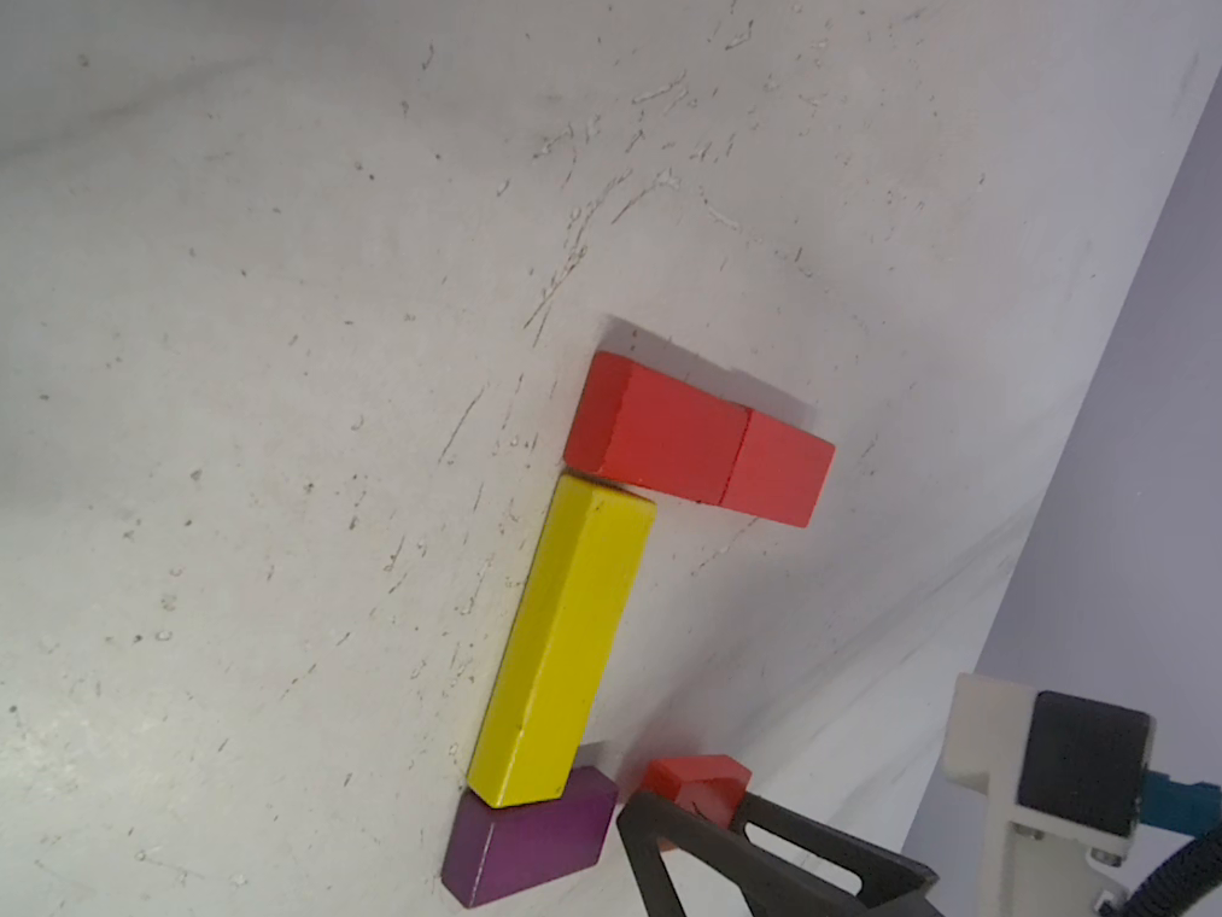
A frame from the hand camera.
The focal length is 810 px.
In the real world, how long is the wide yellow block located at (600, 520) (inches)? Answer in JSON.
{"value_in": 3.5}

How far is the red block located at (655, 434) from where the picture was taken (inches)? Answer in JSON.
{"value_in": 8.6}

